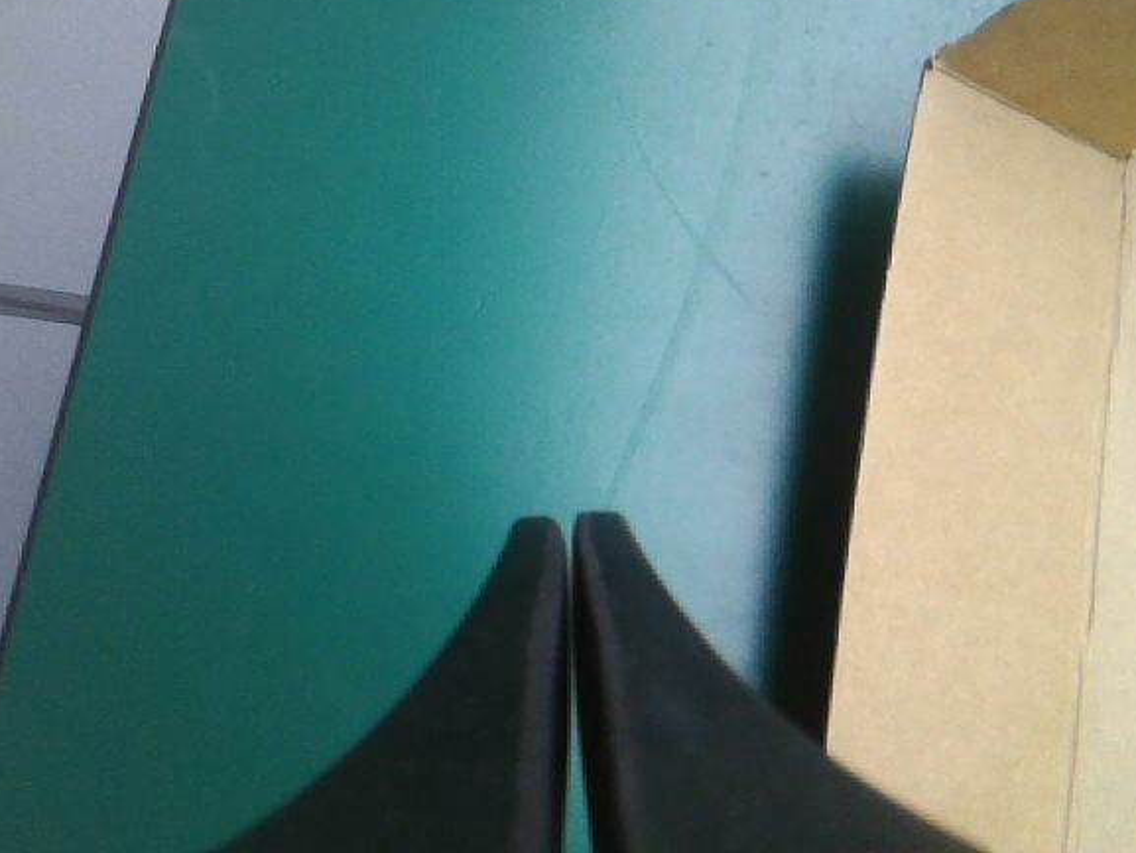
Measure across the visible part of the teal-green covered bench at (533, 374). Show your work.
Actual size ≈ 24.3 cm
Edge pixels: (108, 261), (839, 457)
Size in pixels = √((839 - 108)² + (457 - 261)²) = 757 px
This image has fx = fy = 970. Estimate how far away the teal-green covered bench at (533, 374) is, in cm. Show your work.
Depth = focal length × actual size / size in pixels = 970 × 24.3 / 757 = 31.1 cm
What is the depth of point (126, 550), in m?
0.300
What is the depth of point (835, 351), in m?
0.324
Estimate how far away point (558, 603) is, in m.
0.094
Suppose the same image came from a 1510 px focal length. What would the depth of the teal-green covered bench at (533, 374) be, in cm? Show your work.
Depth = focal length × actual size / size in pixels = 1510 × 24.3 / 757 = 48.5 cm
